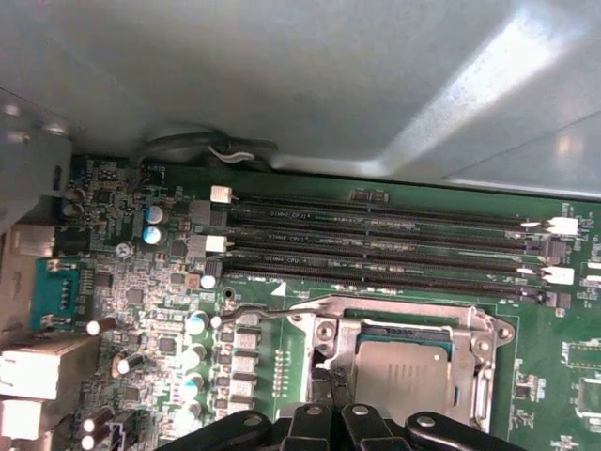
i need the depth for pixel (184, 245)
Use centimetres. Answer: Roughly 16.9 cm
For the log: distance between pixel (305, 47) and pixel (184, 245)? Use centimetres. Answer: Roughly 12.1 cm
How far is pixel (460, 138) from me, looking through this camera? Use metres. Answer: Roughly 0.099 m
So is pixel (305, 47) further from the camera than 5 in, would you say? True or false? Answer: False
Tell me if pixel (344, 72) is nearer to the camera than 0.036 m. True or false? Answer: False
